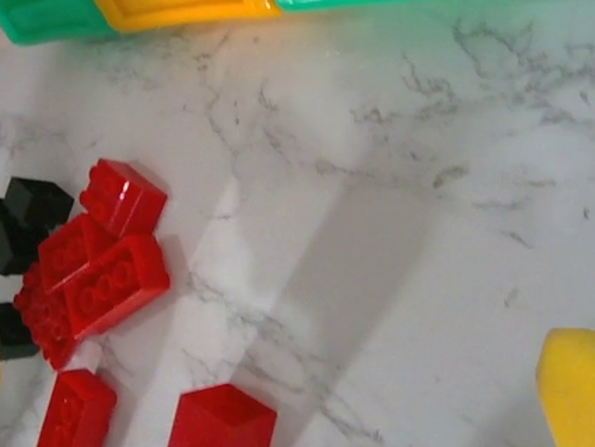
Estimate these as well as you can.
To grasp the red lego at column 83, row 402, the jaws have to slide left.
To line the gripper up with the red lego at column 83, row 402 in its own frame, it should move 0.10 m to the left and 0.18 m down.
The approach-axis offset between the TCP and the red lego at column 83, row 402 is 0.14 m.
